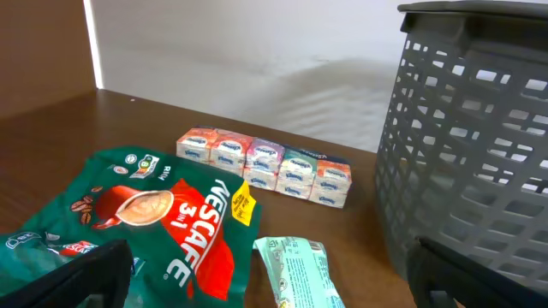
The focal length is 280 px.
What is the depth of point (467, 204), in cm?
23.8
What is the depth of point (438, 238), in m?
0.267
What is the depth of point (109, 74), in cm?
67.3
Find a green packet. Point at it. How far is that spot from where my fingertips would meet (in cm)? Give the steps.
Where the fingertips would meet: pixel (272, 253), depth ≈ 9.5 cm
Green packet: pixel (294, 256), depth ≈ 27.9 cm
Ahead = object depth - fingertip depth = 27.9 - 9.5 = 18.4 cm
Right of the fingertips ≈ 2.0 cm
Down from the fingertips ≈ 6.8 cm
Total distance = √(ahead² + right² + down²) = √(18.4² + 2.0² + 6.8²) = 19.7 cm
